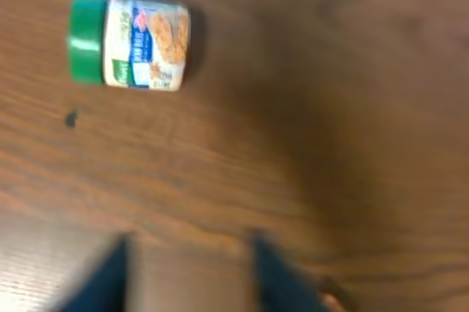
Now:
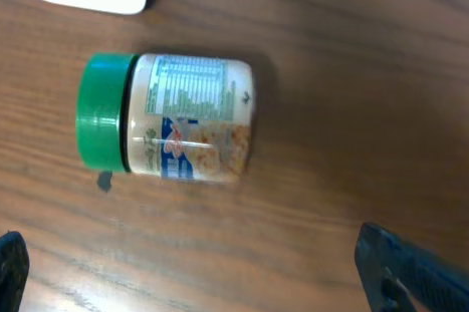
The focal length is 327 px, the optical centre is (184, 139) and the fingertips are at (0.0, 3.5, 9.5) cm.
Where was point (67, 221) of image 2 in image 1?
[38, 147]
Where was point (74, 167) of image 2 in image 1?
[46, 107]
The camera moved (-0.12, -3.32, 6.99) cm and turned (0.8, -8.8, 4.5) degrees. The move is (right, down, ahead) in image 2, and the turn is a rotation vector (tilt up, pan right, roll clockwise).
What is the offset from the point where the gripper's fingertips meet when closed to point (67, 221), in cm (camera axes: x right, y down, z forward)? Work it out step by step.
Same point in image 1: (38, 147)
Lens distortion: small
With the camera's turn undone = (38, 147) rotated by (-0.8, 8.8, -4.5) degrees = (96, 160)
Shift in y = 160 - 221 = -61 px
Pixels from centre = 160 - 139 = 21 px
Depth = (focal length · move down - pixels from centre · move ahead) / shift = (327 · (-3.32) - 21 · 6.99) / (-61) = (-1085.64 - 146.79) / (-61) = -1232.43 / (-61) = 20.2 cm
Right of the camera = (x - centre x) · depth / focal length = (67 - 184) · 20.2 / 327 = -7.2 cm
Down from the camera = (y - centre y) · depth / focal length = (221 - 139) · 20.2 / 327 = 5.1 cm
Offset = (right, down, depth) - fingertips = (-7.2, 5.1, 20.2) - (0.0, 3.5, 9.5) = (-7.2, 1.6, 10.7) cm
Between the fingers? no
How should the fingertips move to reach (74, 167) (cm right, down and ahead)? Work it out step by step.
Same point in image 1: (46, 107)
Lens distortion: small
With the camera's turn undone = (46, 107) rotated by (-0.8, 8.8, -4.5) degrees = (100, 122)
Shift in y = 122 - 167 = -45 px
Pixels from centre = 122 - 139 = -17 px
Depth = (focal length · move down - pixels from centre · move ahead) / shift = (327 · (-3.32) - (-17) · 6.99) / (-45) = (-1085.64 - (-118.83)) / (-45) = -966.81 / (-45) = 21.5 cm
Right of the camera = (x - centre x) · depth / focal length = (74 - 184) · 21.5 / 327 = -7.2 cm
Down from the camera = (y - centre y) · depth / focal length = (167 - 139) · 21.5 / 327 = 1.8 cm
Offset = (right, down, depth) - fingertips = (-7.2, 1.8, 21.5) - (0.0, 3.5, 9.5) = (-7.2, -1.7, 12.0) cm
Between the fingers? no
